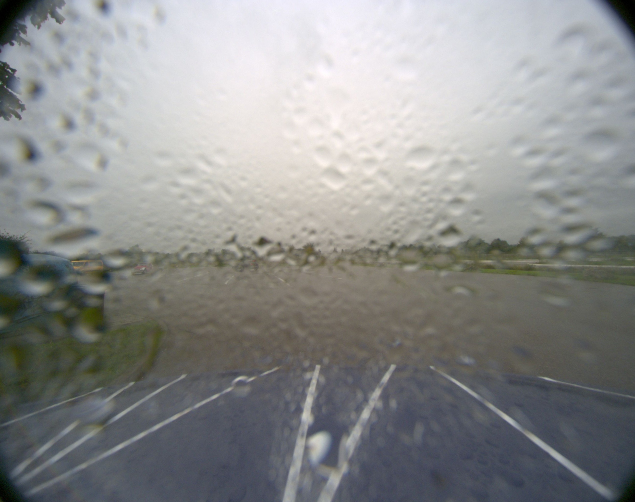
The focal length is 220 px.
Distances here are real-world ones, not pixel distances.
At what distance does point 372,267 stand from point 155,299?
68.7 feet

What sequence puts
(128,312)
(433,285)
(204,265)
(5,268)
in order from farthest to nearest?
(204,265), (433,285), (128,312), (5,268)

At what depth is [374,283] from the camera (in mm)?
12376

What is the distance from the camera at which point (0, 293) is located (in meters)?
4.24

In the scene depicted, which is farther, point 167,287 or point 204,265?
point 204,265

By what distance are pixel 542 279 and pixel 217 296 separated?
15248 millimetres

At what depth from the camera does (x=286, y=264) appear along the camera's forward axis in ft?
135

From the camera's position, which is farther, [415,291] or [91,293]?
[415,291]

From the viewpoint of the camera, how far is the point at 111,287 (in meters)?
14.4

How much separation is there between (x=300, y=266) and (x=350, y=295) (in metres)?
28.7

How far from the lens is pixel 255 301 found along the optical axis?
839 centimetres

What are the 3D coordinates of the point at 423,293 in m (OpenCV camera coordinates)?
(4.24, 1.59, 8.97)

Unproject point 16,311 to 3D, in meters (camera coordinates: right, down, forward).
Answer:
(-5.84, 1.13, 4.31)

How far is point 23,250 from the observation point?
26.5 ft

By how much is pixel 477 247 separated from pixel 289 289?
169 ft

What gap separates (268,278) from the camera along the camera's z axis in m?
17.5

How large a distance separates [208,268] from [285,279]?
30710mm

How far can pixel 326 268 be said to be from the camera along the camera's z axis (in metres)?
29.8

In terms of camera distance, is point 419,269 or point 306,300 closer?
point 306,300

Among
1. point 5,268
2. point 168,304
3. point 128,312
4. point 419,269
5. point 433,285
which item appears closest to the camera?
point 5,268

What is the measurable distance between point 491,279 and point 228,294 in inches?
523

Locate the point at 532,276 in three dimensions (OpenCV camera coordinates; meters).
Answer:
(11.28, 1.21, 11.74)

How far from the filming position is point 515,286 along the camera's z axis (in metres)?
9.36
